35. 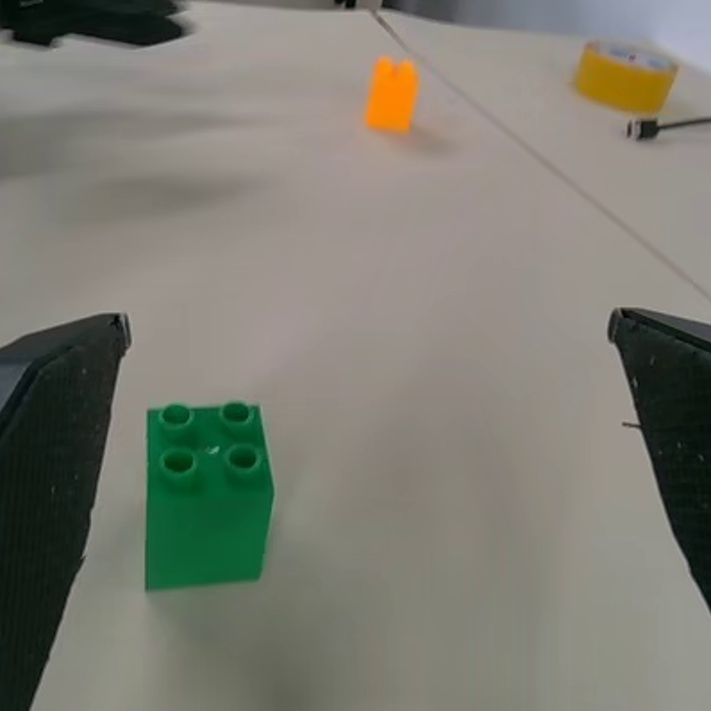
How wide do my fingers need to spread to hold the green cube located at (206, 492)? 31 mm
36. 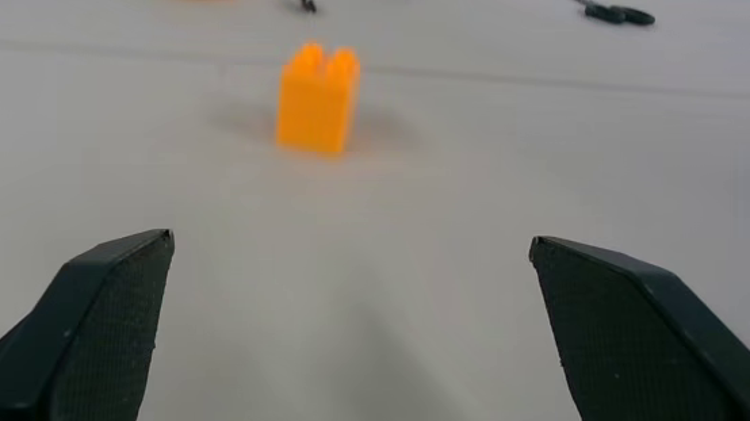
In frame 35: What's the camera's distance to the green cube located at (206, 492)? 171 mm
